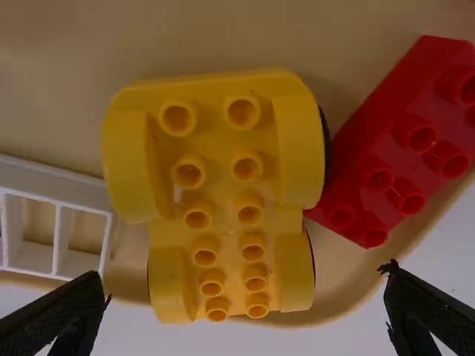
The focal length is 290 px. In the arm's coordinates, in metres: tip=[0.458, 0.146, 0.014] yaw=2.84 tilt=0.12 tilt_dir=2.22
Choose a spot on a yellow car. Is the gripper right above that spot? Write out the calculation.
Yellow car: pixel (220, 156)
Where the gripper would land: (244, 276)
Error right in the image ≈ -0.006 m
Error up in the image ≈ 0.044 m
Image right, in the arm's axes = (cos(yaw), sin(yaw)) = (cos(2.84), sin(2.84)) = (-0.955, 0.297)
Image up, in the arm's axes = (-sin(yaw), cos(yaw)) = (-0.297, -0.955)
Move = error right × image right + error up × image up = -0.006 × (-0.955, 0.297) + 0.044 × (-0.297, -0.955) = (-0.007, -0.044) m
Goal = tip + move = (0.458, 0.146) + (-0.007, -0.044) = (0.451, 0.102) m
Distance to move = √((-0.007)² + (-0.044)²) = 0.045 m
Lined up (within 0.02 m)? 0.045 ≥ 0.02, so no
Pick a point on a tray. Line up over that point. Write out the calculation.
Tray: pixel (208, 37)
Where the gripper would land: (244, 276)
Error right in the image ≈ -0.007 m
Error up in the image ≈ 0.071 m
Image right, in the arm's axes = (cos(yaw), sin(yaw)) = (cos(2.84), sin(2.84)) = (-0.955, 0.297)
Image up, in the arm's axes = (-sin(yaw), cos(yaw)) = (-0.297, -0.955)
Move = error right × image right + error up × image up = -0.007 × (-0.955, 0.297) + 0.071 × (-0.297, -0.955) = (-0.014, -0.070) m
Goal = tip + move = (0.458, 0.146) + (-0.014, -0.070) = (0.444, 0.076) m
Distance to move = √((-0.014)² + (-0.070)²) = 0.071 m
Lined up before moving (within 0.02 m)? 0.071 ≥ 0.02, so no
